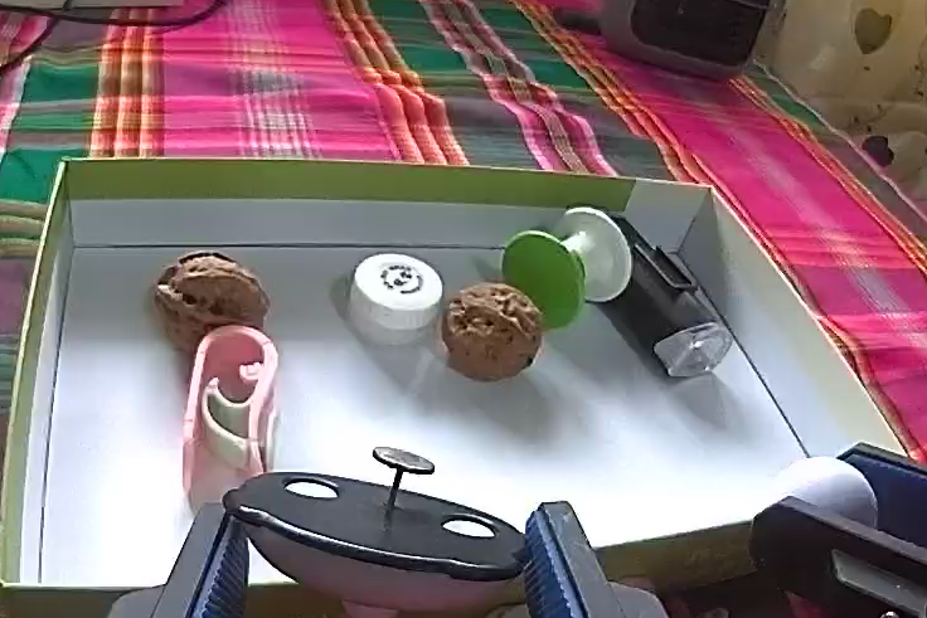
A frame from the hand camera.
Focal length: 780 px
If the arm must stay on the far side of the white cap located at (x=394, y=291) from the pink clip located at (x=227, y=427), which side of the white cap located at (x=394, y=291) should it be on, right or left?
Right.
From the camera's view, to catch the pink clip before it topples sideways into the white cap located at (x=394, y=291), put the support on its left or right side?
Right.
